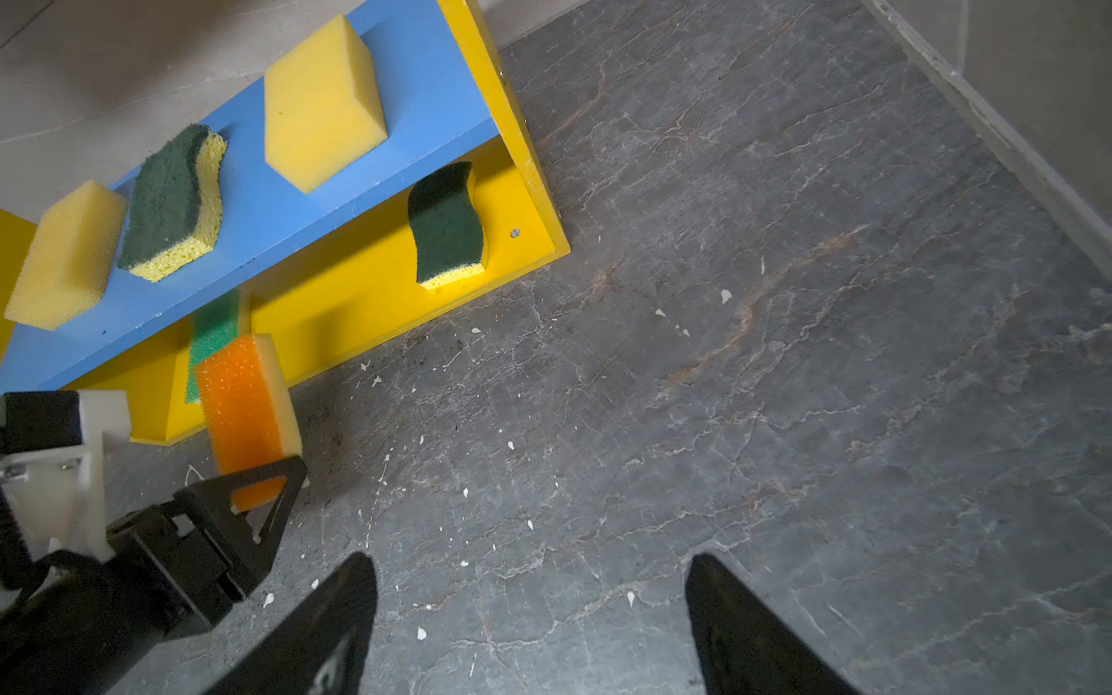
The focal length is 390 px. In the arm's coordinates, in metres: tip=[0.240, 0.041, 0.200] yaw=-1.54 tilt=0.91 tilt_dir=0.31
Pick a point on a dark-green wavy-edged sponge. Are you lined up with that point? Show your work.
Dark-green wavy-edged sponge: pixel (446, 225)
Going straight down, the gripper lands at: (624, 537)
Gap right in the image ≈ -0.134 m
Gap up in the image ≈ 0.248 m
Image right, in the arm's axes = (cos(yaw), sin(yaw)) = (cos(-1.54), sin(-1.54)) = (0.031, -1.000)
Image up, in the arm's axes = (-sin(yaw), cos(yaw)) = (1.000, 0.031)
Move = gap right × image right + gap up × image up = -0.134 × (0.031, -1.000) + 0.248 × (1.000, 0.031) = (0.244, 0.142) m
Target = tip + move = (0.240, 0.041) + (0.244, 0.142) = (0.484, 0.183) m
Distance to move = √(0.244² + 0.142²) = 0.282 m
Lined up (within 0.02 m)? 0.282 ≥ 0.02, so no
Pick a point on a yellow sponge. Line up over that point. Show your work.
Yellow sponge: pixel (326, 124)
Going straight down, the gripper lands at: (624, 537)
Gap right in the image ≈ -0.134 m
Gap up in the image ≈ 0.218 m
Image right, in the arm's axes = (cos(yaw), sin(yaw)) = (cos(-1.54), sin(-1.54)) = (0.031, -1.000)
Image up, in the arm's axes = (-sin(yaw), cos(yaw)) = (1.000, 0.031)
Move = gap right × image right + gap up × image up = -0.134 × (0.031, -1.000) + 0.218 × (1.000, 0.031) = (0.214, 0.141) m
Target = tip + move = (0.240, 0.041) + (0.214, 0.141) = (0.454, 0.182) m
Distance to move = √(0.214² + 0.141²) = 0.256 m
Lined up before moving (within 0.02 m)? 0.256 ≥ 0.02, so no
